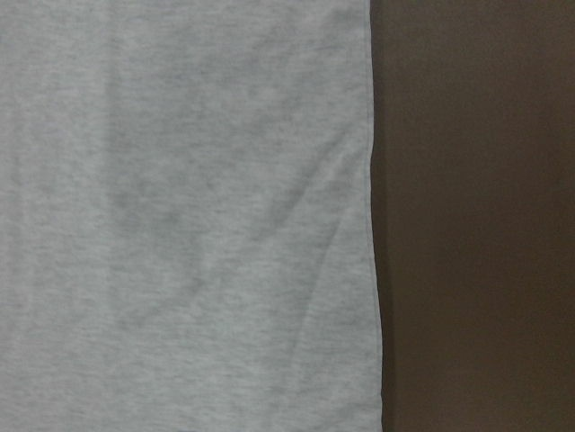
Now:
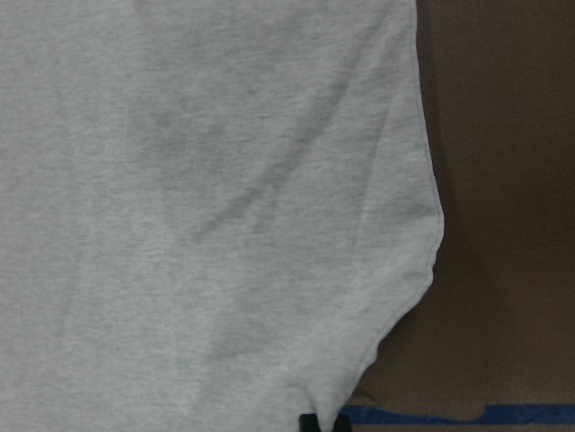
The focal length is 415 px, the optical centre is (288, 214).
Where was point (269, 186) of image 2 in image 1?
[217, 279]
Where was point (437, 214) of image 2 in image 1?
[376, 329]
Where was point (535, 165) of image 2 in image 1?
[467, 290]
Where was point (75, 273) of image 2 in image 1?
[6, 343]
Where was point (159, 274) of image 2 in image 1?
[94, 354]
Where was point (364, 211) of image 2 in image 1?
[307, 315]
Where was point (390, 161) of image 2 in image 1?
[336, 270]
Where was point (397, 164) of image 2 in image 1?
[342, 274]
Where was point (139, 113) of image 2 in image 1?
[96, 190]
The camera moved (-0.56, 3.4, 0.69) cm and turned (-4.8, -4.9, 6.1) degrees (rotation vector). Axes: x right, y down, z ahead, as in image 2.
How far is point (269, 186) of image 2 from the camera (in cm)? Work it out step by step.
Same point in image 1: (217, 279)
Lens distortion: small
Corrected for the turn = (217, 279) rotated by (4.8, 4.9, -6.1) degrees = (259, 248)
Disparity in y = 248 - 186 = 62 px
Pixels from centre = 248 - 214 = 34 px
Depth = (focal length * move down - pixels from centre * move ahead) / disparity = (415 * 3.4 - 34 * 0.69) / 62 = (1411 - 23.46) / 62 = 1387.54 / 62 = 22.4 cm
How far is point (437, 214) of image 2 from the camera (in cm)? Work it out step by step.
Same point in image 1: (376, 329)
Lens distortion: small
Corrected for the turn = (376, 329) rotated by (4.8, 4.9, -6.1) degrees = (422, 283)
Disparity in y = 283 - 214 = 69 px
Pixels from centre = 283 - 214 = 69 px
Depth = (focal length * move down - pixels from centre * move ahead) / disparity = (415 * 3.4 - 69 * 0.69) / 69 = (1411 - 47.61) / 69 = 1363.39 / 69 = 19.8 cm
